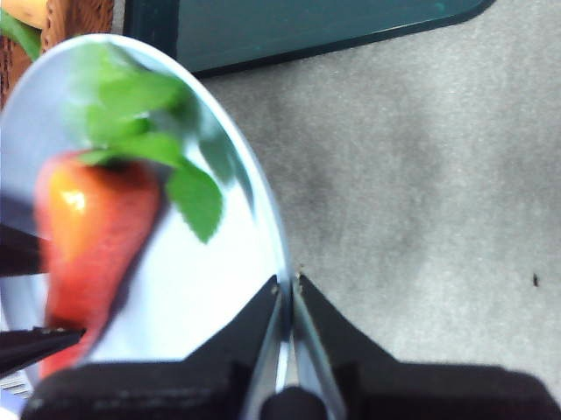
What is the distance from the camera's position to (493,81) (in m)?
0.193

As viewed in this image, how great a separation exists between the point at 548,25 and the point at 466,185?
0.269 feet

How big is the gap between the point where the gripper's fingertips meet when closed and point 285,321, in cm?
0.8

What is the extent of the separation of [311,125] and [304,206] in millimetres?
49

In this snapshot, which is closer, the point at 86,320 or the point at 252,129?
the point at 86,320

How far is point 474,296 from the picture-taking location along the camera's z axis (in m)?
0.189

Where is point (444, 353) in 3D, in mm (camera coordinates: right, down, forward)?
(76, 70, 193)

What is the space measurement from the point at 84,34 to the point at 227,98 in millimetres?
133

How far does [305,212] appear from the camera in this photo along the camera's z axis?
0.772 ft

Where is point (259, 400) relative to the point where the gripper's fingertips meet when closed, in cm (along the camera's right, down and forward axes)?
(-0.7, 1.1, -3.9)

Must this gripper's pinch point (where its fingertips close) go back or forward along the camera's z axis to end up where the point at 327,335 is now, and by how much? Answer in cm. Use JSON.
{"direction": "back", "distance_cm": 3.4}

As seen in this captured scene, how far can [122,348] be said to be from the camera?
19.7 centimetres

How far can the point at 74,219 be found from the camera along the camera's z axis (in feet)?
0.534

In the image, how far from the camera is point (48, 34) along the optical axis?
0.269m

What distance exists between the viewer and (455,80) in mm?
202

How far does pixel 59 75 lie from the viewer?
0.547 feet

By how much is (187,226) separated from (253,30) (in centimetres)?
15.4

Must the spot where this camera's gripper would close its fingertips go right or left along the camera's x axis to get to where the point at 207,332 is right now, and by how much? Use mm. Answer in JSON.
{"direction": "left", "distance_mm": 35}

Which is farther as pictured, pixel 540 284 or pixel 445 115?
pixel 445 115

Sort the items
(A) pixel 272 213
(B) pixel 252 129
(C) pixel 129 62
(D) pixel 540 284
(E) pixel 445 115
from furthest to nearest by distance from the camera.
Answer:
(B) pixel 252 129 → (E) pixel 445 115 → (D) pixel 540 284 → (C) pixel 129 62 → (A) pixel 272 213

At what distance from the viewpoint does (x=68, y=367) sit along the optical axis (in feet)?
0.682

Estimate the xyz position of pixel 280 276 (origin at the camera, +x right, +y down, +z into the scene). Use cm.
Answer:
(-0.2, 2.0, 11.9)

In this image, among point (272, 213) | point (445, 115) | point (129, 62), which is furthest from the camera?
point (445, 115)

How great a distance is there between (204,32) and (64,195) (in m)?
0.173

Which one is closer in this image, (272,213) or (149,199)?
(272,213)

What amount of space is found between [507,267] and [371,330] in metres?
0.074

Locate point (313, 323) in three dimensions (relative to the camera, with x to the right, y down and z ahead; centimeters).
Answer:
(0.6, 2.8, 9.5)
